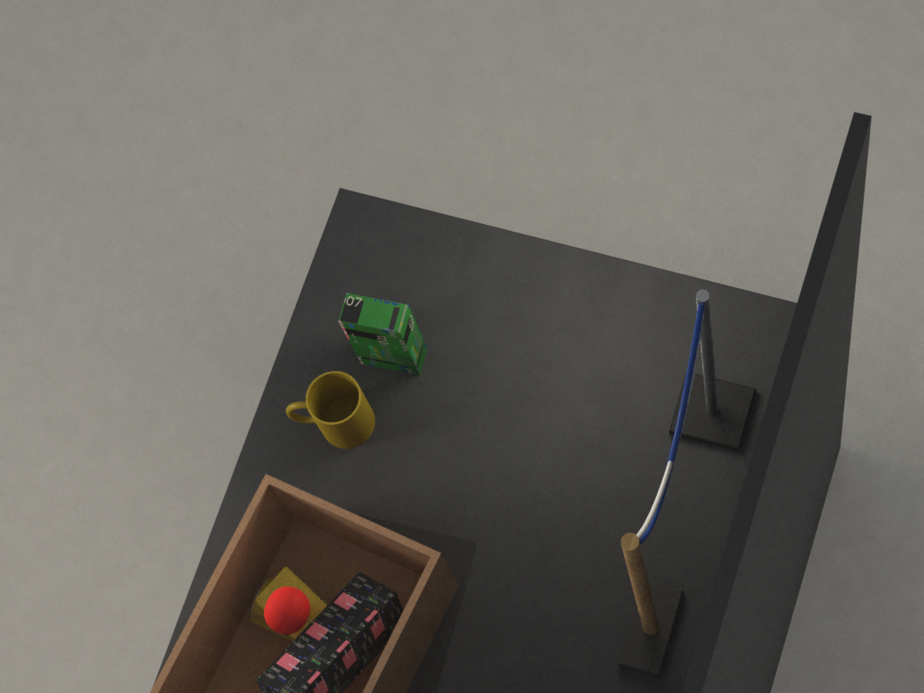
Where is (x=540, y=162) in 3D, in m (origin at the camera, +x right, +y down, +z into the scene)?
(0.139, -0.328, 3.758)

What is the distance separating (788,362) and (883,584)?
1.235 metres

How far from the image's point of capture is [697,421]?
287.8 cm

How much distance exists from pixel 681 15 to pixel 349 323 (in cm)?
126.4

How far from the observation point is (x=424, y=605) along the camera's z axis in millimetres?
2728

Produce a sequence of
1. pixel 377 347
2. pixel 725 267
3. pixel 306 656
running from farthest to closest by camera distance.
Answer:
pixel 725 267 > pixel 377 347 > pixel 306 656

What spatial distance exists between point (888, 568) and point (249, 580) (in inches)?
44.65

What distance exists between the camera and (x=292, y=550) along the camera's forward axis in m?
2.905

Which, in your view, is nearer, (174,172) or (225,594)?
(225,594)

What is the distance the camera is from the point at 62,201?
152.09 inches

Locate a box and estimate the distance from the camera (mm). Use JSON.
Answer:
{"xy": [383, 333], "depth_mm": 2839}

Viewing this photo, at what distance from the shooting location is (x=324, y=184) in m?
3.801

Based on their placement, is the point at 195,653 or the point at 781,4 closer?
the point at 195,653

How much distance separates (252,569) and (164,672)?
0.680ft

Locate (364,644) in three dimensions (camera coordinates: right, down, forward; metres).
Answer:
(-0.125, 0.383, 2.721)

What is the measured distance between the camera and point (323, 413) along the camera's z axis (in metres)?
2.959

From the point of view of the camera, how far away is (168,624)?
3.554 metres

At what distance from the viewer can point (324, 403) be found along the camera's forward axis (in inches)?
116.07
